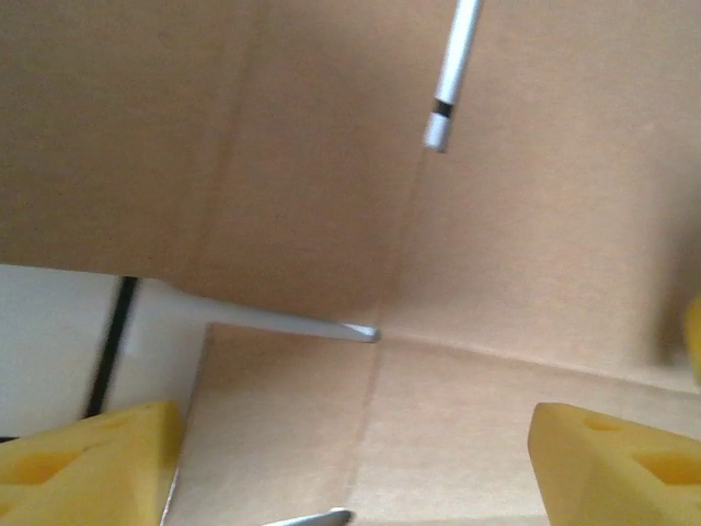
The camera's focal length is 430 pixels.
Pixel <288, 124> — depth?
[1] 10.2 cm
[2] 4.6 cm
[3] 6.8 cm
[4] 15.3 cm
[1] 10.2 cm
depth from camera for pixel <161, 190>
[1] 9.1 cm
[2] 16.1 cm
[1] 9.1 cm
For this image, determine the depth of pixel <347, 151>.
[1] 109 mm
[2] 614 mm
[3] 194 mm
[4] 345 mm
[1] 109 mm
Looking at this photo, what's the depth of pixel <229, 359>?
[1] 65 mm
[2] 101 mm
[2] 101 mm
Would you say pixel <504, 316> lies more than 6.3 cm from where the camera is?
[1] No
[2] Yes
[2] Yes
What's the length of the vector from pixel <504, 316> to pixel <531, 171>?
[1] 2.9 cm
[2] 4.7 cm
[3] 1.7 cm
[2] 4.7 cm
